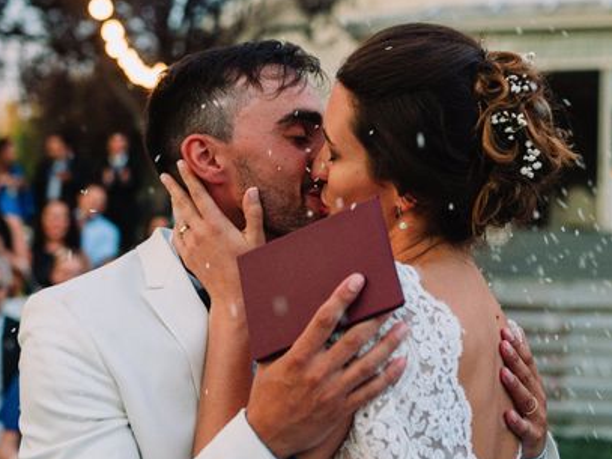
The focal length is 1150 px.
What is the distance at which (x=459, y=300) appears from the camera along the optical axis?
2.33m

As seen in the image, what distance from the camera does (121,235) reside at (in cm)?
1067

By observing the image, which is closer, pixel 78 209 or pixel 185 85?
pixel 185 85

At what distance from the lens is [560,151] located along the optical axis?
8.01 feet

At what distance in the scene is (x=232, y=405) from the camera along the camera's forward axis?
2.22m

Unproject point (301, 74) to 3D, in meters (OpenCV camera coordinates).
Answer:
(-0.01, -0.37, 2.73)

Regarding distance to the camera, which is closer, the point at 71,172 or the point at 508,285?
the point at 71,172

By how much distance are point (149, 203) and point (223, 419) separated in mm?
12209

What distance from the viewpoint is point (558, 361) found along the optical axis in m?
11.2

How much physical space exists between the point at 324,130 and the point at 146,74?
590cm

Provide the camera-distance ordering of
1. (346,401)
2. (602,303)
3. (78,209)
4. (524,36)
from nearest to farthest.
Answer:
(346,401) → (78,209) → (602,303) → (524,36)

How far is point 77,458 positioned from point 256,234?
1.98ft

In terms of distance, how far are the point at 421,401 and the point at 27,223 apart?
913cm

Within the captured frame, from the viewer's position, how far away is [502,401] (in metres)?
2.45

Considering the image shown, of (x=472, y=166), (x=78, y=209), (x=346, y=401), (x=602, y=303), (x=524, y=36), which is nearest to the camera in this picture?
(x=346, y=401)

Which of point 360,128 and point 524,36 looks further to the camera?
point 524,36

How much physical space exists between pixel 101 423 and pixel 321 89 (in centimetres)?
104

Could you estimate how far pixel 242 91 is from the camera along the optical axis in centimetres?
267

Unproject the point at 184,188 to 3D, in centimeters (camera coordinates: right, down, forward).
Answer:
(-28, -9, 268)

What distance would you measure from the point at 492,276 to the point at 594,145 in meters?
6.55

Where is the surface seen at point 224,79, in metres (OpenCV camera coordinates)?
(-0.19, -0.35, 2.68)

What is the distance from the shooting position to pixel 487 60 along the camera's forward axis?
2.41m

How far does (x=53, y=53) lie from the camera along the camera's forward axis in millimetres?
21119
